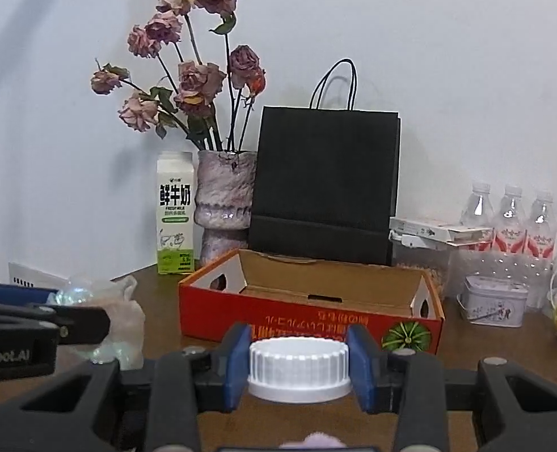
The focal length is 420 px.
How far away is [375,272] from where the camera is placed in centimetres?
68.0

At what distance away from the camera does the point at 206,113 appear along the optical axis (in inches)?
28.26

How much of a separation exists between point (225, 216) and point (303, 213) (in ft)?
0.488

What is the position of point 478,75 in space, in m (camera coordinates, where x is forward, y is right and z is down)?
(0.690, 0.370, -0.285)

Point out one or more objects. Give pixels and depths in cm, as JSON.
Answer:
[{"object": "white cap", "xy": [299, 367], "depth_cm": 12.3}]

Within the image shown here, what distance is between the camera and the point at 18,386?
0.363m

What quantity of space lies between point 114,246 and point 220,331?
0.661 m

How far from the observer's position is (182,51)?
0.911 m

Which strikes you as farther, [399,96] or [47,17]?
[47,17]

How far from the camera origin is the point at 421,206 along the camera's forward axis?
0.765 meters

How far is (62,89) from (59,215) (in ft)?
1.226

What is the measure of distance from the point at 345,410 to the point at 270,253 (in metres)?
0.411

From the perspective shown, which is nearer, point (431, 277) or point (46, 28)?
point (431, 277)

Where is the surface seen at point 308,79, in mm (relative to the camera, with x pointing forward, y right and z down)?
(815, 58, -296)

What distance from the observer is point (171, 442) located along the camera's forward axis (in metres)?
0.060

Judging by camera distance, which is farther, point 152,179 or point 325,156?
point 152,179

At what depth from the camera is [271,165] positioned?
75.0 cm

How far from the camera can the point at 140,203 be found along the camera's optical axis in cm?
101.1
